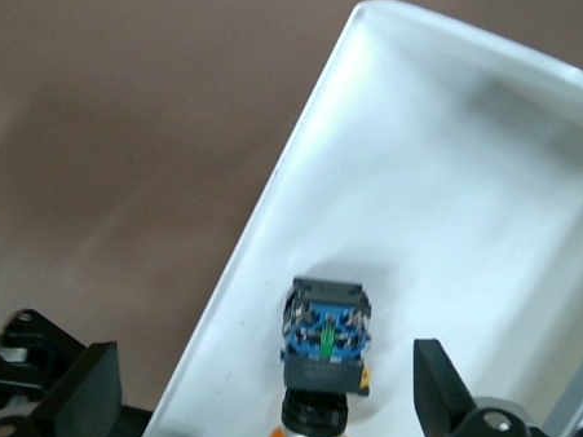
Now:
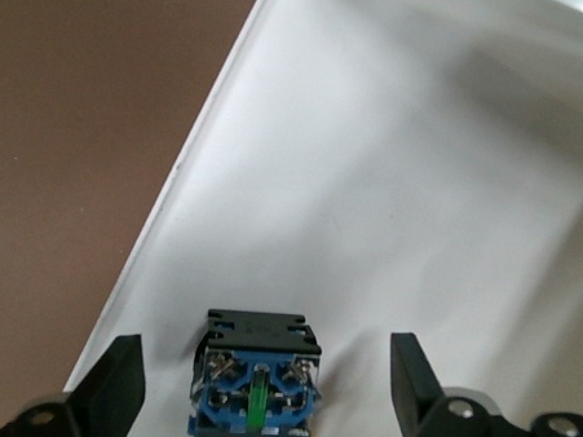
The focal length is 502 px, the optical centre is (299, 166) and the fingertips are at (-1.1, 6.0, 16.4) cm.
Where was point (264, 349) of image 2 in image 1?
[332, 303]
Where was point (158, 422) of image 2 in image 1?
[260, 349]
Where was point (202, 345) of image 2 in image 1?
[290, 300]
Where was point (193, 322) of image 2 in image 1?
[284, 282]
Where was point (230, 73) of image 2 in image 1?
[312, 107]
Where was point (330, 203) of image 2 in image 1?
[385, 200]
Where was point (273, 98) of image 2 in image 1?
[343, 128]
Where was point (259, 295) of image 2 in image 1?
[332, 267]
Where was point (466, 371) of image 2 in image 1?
[487, 329]
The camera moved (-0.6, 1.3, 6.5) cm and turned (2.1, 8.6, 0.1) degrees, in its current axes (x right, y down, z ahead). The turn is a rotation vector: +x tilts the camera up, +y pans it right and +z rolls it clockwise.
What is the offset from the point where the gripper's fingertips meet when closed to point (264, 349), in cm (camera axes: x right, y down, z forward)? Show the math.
Match in image 1: (332, 303)
Lens distortion: small
Corrected for the turn = (332, 303) rotated by (-2.1, -8.6, -0.1) degrees = (257, 323)
Disparity in y = 323 - 349 = -26 px
Pixels from centre = 323 - 166 = 157 px
Depth = (focal length * move down - pixels from centre * move ahead) / disparity = (502 * 1.3 - 157 * 6.5) / (-26) = (652.6 - 1020.5) / (-26) = -367.9 / (-26) = 14.1 cm
Right of the camera = (x - centre x) * depth / focal length = (264 - 299) * 14.1 / 502 = -1.0 cm
Down from the camera = (y - centre y) * depth / focal length = (349 - 166) * 14.1 / 502 = 5.1 cm
Offset = (right, down, depth) - fingertips = (-1.0, 5.1, 14.1) - (-1.1, 6.0, 16.4) = (0.1, -0.9, -2.3) cm
Is that point where the fingertips would close? maybe
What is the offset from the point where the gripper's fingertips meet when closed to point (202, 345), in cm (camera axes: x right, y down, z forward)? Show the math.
Match in image 1: (290, 300)
Lens distortion: small
Corrected for the turn = (290, 300) rotated by (-2.1, -8.6, -0.1) degrees = (214, 322)
Disparity in y = 322 - 345 = -23 px
Pixels from centre = 322 - 166 = 156 px
Depth = (focal length * move down - pixels from centre * move ahead) / disparity = (502 * 1.3 - 156 * 6.5) / (-23) = (652.6 - 1014) / (-23) = -361.4 / (-23) = 15.7 cm
Right of the camera = (x - centre x) * depth / focal length = (202 - 299) * 15.7 / 502 = -3.0 cm
Down from the camera = (y - centre y) * depth / focal length = (345 - 166) * 15.7 / 502 = 5.6 cm
Offset = (right, down, depth) - fingertips = (-3.0, 5.6, 15.7) - (-1.1, 6.0, 16.4) = (-1.9, -0.4, -0.7) cm
Is that point where the fingertips would close? yes
